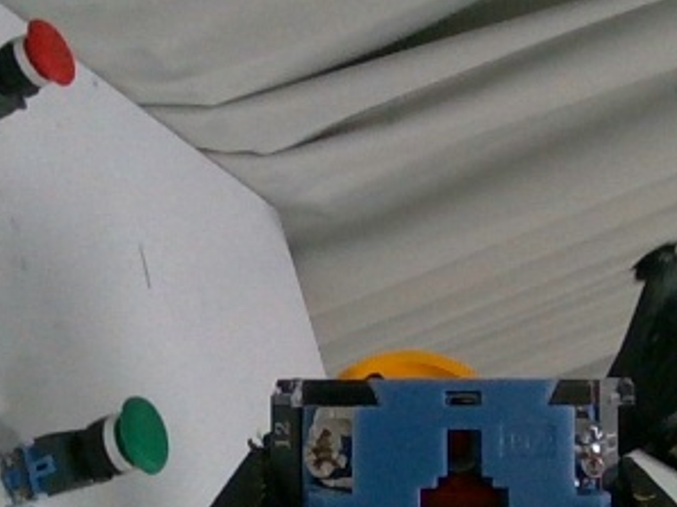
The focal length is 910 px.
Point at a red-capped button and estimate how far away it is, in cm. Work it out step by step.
Position in the image: (46, 46)
Edges: (27, 24), (69, 80)
Span in the image = √((69 − 27)² + (80 − 24)²) = 70 px
Physical span ≈ 3.5 cm
Depth = focal length × physical span / span in the image = 910 × 3.5 / 70 = 45.5 cm
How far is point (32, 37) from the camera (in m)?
0.47
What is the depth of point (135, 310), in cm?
62.1
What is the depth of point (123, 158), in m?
0.69
